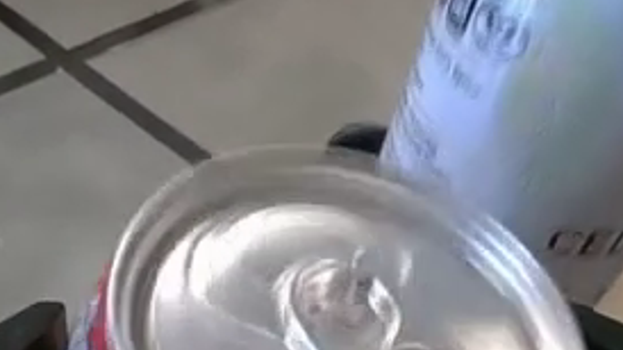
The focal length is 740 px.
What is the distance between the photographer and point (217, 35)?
231.9cm

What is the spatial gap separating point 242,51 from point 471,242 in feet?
7.32

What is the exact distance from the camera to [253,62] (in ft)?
7.32

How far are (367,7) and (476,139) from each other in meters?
2.57

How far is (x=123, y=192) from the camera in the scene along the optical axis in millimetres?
1711

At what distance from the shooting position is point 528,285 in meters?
0.09

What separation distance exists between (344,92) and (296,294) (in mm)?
2140

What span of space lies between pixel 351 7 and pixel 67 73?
105.8 cm

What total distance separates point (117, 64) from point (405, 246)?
211.2cm

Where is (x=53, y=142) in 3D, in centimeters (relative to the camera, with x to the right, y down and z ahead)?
(-64.5, -8.3, 178.6)

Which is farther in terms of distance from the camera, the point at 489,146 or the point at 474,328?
the point at 489,146

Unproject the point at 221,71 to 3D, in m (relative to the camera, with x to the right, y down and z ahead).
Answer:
(-0.269, -0.303, 2.167)

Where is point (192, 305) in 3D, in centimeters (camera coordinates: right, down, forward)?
(-1.3, 1.4, 7.9)

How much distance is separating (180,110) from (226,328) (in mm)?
1950

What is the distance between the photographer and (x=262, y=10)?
2.49 metres

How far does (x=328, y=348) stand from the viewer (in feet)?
0.26

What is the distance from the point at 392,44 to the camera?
2.47 meters

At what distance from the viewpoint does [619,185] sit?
0.13 meters

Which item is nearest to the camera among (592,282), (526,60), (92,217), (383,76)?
(526,60)

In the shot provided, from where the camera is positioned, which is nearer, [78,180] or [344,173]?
[344,173]

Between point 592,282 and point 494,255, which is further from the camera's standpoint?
point 592,282

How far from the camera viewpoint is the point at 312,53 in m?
2.34

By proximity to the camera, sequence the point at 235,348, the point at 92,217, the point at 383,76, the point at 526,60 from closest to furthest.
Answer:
the point at 235,348
the point at 526,60
the point at 92,217
the point at 383,76
